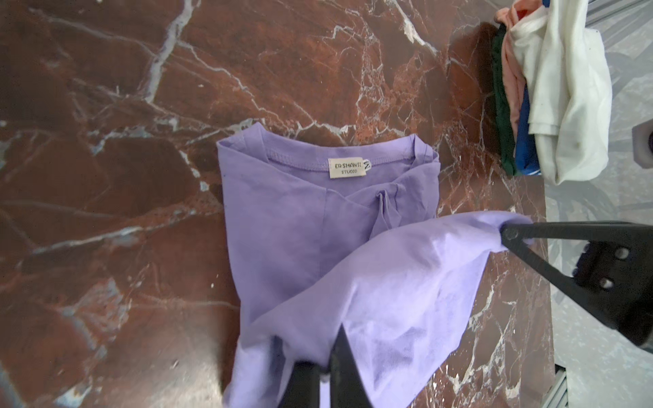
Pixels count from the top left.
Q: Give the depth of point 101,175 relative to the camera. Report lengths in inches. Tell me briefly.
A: 5 inches.
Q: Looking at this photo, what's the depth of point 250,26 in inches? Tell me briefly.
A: 7 inches from the camera.
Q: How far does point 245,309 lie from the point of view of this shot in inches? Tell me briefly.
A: I'd estimate 6 inches.
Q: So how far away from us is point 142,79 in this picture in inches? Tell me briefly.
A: Maybe 5 inches.
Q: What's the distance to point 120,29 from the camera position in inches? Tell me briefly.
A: It's about 5 inches away.
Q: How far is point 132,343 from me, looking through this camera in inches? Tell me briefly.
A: It's roughly 5 inches from the lens.
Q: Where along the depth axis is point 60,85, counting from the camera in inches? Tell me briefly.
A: I'd estimate 5 inches.
